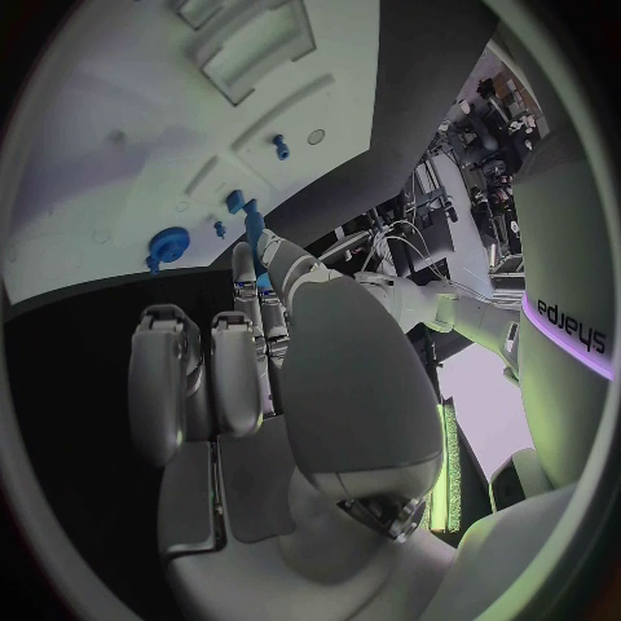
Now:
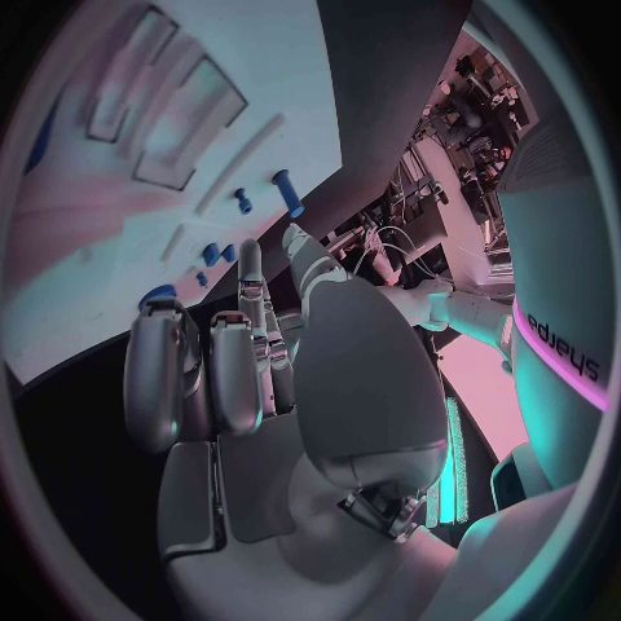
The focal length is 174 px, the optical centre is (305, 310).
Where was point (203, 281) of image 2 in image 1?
[221, 231]
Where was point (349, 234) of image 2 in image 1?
[358, 235]
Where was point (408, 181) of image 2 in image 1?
[420, 192]
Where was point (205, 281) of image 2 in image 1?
[222, 231]
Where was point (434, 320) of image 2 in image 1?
[439, 320]
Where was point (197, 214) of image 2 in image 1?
[233, 150]
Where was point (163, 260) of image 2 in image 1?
[186, 194]
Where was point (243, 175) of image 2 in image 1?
[286, 121]
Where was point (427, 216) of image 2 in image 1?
[436, 229]
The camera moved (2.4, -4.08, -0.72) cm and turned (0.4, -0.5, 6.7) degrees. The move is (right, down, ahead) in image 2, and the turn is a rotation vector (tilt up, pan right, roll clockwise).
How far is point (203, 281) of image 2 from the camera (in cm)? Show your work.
Match in image 1: (221, 231)
Lens distortion: too large to triangulate
Depth ≈ 24.0 cm
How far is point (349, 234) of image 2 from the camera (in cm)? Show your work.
Match in image 1: (358, 235)
Lens distortion: too large to triangulate
Depth ≈ 170.7 cm
